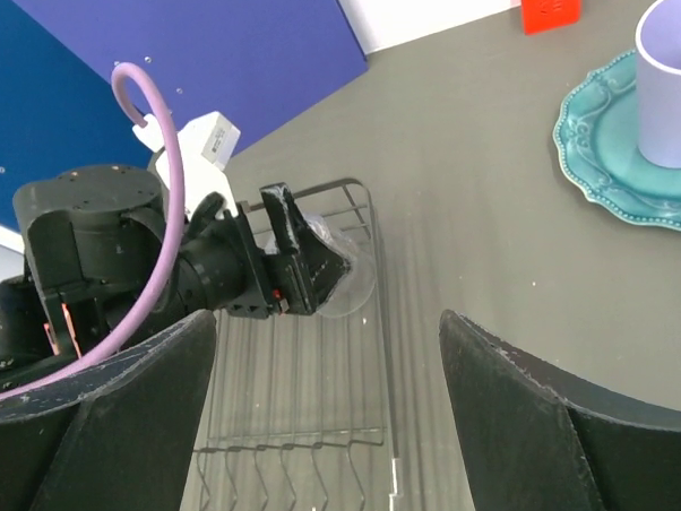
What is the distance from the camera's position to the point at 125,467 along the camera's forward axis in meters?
0.08

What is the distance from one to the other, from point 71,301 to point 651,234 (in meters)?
0.44

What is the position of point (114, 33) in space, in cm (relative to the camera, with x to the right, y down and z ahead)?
(-25.2, -24.8, 49.0)

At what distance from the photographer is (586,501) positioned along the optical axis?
6.5 cm

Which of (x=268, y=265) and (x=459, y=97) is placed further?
(x=459, y=97)

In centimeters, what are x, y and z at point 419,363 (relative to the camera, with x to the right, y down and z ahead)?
(7.5, 10.3, 42.1)

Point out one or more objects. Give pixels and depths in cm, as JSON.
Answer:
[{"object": "lavender cup", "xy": [672, 87], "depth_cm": 30.5}]

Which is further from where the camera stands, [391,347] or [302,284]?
[391,347]

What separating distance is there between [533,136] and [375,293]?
237 millimetres

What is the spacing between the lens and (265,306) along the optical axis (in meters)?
0.33

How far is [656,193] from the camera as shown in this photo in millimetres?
386

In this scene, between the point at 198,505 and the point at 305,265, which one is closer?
the point at 305,265

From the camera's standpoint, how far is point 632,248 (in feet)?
1.26

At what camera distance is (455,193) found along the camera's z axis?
48.2cm

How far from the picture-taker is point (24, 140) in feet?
1.93

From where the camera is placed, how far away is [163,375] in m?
0.10

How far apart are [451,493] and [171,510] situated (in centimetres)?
31.8

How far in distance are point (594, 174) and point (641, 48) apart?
0.13m
